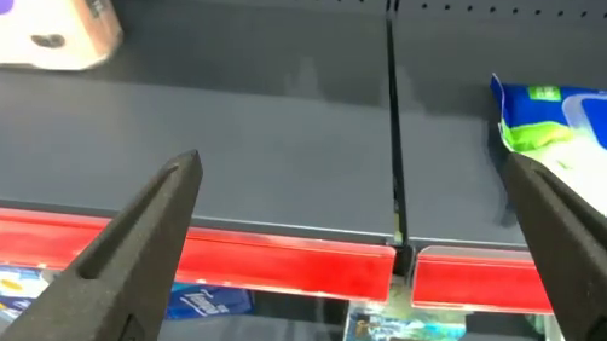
<question>Guess how far the point at (362, 178) is from the lens.
Options: 0.15 m | 0.08 m | 0.54 m | 0.29 m</question>
<answer>0.29 m</answer>
<question>Let me know the depth of the red-edged shelf seen at (237, 93).
Options: 0.17 m | 0.08 m | 0.35 m | 0.72 m</question>
<answer>0.35 m</answer>
<question>By how much does the camera's distance to the point at (409, 312) exceed its distance to the point at (32, 1)?
Options: 0.05 m | 0.08 m | 0.12 m | 0.17 m</question>
<answer>0.12 m</answer>
<question>Could you estimate how far the point at (339, 188) is from the camera?
Options: 0.54 m | 0.28 m</question>
<answer>0.28 m</answer>
